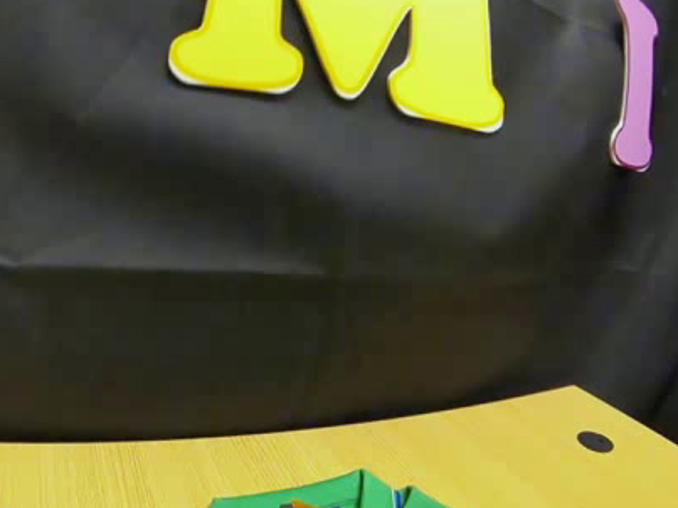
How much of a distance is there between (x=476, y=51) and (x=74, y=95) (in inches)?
15.72

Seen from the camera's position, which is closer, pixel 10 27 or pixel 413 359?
pixel 10 27

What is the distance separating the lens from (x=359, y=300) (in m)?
0.51

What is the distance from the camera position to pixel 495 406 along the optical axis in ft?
2.08

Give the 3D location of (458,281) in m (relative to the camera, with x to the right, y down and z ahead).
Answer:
(0.131, 0.031, 0.573)

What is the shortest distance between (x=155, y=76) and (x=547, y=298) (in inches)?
21.09

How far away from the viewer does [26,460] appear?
350 millimetres

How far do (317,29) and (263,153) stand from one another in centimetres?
13.7

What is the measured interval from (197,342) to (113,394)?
0.09 meters

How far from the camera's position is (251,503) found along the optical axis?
37.2cm

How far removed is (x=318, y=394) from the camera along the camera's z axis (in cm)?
52.1

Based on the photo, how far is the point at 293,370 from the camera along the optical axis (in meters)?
0.50

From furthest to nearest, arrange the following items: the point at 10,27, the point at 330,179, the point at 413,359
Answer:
the point at 413,359
the point at 330,179
the point at 10,27

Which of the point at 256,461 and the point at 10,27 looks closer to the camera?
the point at 10,27

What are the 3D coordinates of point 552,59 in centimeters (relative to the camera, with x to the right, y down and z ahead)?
(28.0, -26.1, 58.3)

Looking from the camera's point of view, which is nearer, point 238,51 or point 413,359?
point 238,51

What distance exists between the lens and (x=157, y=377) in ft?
1.41

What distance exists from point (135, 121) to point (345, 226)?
0.681 feet

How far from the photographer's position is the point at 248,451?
1.479 feet

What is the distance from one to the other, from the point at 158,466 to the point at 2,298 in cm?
20.6

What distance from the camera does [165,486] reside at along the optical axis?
0.37 meters

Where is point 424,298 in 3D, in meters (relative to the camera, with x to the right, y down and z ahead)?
(0.091, 0.050, 0.553)

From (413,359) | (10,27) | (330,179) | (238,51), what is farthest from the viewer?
(413,359)
